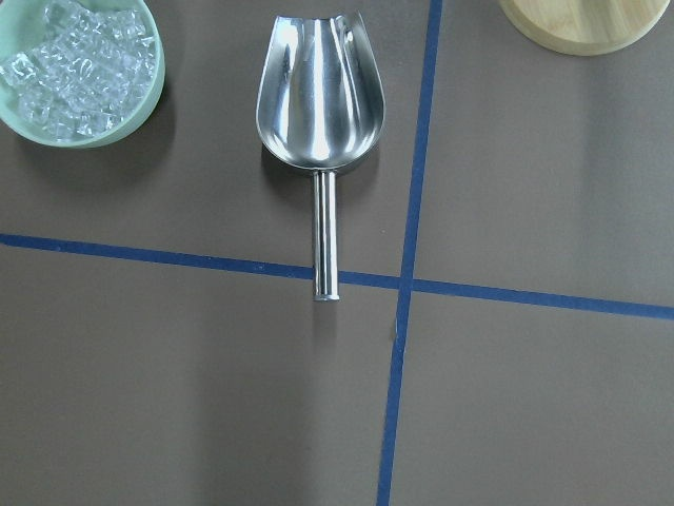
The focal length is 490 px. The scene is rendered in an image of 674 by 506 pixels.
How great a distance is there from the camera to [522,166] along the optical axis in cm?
39.8

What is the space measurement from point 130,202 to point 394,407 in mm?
273

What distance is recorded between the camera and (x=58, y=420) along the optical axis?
394 mm

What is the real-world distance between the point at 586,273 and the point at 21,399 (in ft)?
1.538

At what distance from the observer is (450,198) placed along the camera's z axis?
398 mm

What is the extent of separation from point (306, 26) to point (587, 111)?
0.240 meters

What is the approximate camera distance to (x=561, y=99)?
1.317 ft

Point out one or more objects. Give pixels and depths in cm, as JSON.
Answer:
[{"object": "steel scoop", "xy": [320, 104], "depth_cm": 38.3}]

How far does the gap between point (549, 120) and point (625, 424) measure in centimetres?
25.0

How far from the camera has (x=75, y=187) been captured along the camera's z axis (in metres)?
0.407

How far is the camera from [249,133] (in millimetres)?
406

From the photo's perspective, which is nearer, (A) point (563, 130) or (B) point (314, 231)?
(B) point (314, 231)

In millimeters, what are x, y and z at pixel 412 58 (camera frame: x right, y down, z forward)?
(62, -161, 407)

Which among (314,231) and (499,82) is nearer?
(314,231)

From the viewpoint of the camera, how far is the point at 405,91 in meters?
0.405

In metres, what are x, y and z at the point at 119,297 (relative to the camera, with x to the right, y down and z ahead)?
(-0.179, 0.038, 0.399)

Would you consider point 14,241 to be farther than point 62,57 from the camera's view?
Yes

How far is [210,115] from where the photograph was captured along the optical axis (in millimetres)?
408
